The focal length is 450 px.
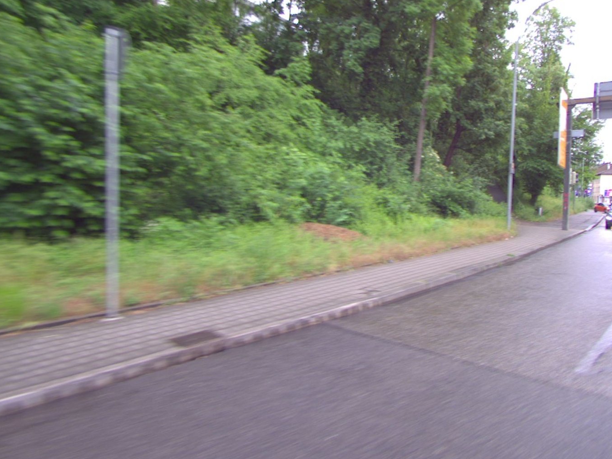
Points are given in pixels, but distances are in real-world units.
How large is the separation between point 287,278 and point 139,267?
2256 mm

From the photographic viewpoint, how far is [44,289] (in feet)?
19.6

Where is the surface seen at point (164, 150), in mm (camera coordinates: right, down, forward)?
(-2730, -1482, 8929)

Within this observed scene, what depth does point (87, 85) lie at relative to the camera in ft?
26.2

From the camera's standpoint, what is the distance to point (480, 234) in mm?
14238

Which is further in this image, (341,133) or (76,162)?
(341,133)

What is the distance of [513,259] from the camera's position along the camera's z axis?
37.5ft

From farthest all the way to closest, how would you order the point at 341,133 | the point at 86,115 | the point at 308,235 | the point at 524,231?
the point at 524,231 > the point at 341,133 > the point at 308,235 > the point at 86,115

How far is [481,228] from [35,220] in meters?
12.6

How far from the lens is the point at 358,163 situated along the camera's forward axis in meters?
18.0

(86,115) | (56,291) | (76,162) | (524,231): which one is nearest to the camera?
(56,291)

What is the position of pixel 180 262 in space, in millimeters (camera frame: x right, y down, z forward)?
(-2048, 510, 7633)

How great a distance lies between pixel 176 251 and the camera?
8.03m

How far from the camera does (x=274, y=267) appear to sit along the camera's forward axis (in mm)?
7742

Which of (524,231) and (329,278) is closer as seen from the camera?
(329,278)

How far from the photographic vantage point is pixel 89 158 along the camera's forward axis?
7.12 meters

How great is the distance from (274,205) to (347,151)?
8.31 m

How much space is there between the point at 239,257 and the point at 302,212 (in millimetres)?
5681

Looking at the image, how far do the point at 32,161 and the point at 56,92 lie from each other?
3.72ft

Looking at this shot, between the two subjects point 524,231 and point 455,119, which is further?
point 455,119

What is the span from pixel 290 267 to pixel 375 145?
11176mm

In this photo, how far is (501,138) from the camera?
77.2ft

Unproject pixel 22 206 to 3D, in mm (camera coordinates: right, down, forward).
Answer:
(-4236, -337, 7122)
